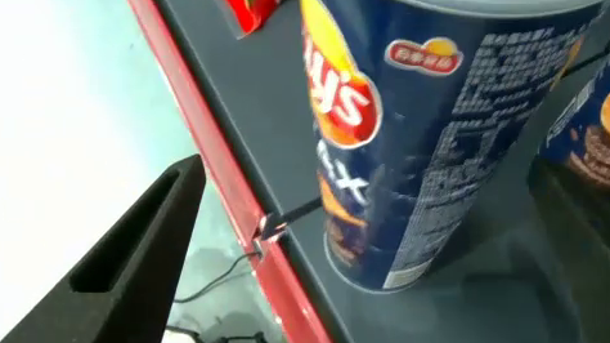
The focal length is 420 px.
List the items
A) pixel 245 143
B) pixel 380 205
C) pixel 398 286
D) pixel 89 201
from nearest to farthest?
pixel 380 205
pixel 398 286
pixel 245 143
pixel 89 201

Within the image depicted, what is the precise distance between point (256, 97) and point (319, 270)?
145 millimetres

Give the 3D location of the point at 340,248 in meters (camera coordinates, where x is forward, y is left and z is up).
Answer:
(0.210, -0.018, -0.039)

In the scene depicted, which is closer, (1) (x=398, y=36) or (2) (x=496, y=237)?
(1) (x=398, y=36)

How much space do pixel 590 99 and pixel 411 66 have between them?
193mm

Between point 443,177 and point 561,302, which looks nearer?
point 443,177

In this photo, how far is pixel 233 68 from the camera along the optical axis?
34.3 cm

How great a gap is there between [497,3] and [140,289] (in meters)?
0.08

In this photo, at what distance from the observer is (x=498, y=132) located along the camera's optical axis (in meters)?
0.10

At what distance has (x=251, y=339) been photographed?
1030 mm

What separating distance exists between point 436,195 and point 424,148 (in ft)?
0.09

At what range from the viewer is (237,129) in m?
0.32

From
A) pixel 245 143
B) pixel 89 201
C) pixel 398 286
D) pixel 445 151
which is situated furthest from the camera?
pixel 89 201

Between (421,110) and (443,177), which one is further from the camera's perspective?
(443,177)

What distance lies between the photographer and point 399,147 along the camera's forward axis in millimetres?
107

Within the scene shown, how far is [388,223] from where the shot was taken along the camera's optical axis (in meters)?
0.15

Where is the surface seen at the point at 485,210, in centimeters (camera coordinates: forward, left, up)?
(26.2, -11.5, -2.5)

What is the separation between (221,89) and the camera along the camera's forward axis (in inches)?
13.12

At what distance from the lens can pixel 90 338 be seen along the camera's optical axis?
0.07 metres

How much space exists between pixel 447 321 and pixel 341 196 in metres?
0.13

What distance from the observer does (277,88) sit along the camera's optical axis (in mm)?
333

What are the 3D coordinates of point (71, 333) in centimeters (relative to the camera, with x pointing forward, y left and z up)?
(7.3, 3.9, -2.7)
